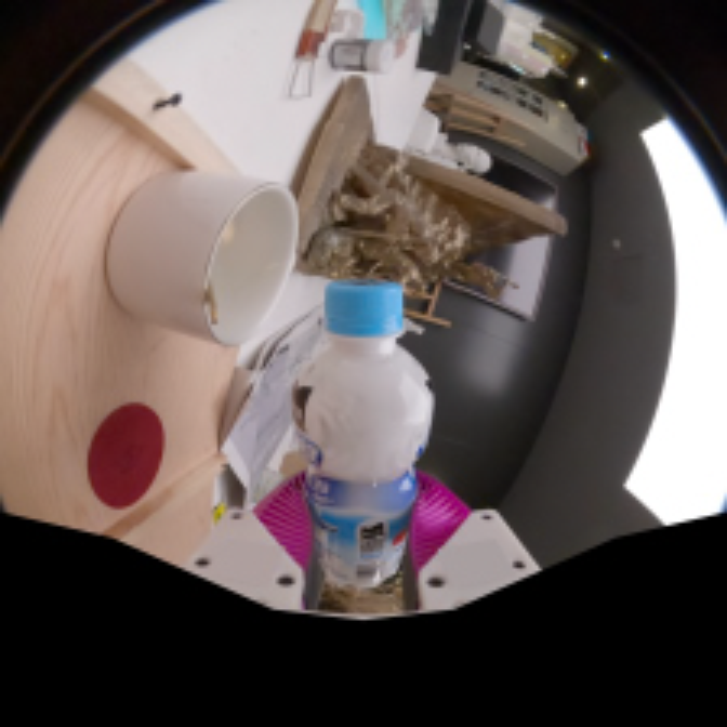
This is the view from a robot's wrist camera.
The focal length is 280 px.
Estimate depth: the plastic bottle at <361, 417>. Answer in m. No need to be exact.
The depth is 0.09m.
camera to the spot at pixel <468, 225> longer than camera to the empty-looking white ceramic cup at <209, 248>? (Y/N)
Y
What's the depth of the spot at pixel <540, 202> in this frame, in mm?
Maybe 2060mm.
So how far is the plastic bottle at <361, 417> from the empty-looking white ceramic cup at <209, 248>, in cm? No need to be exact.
Just about 8cm.
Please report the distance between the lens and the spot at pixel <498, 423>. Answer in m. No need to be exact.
Estimated at 2.48m.
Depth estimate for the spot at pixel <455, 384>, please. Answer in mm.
2427mm or so.
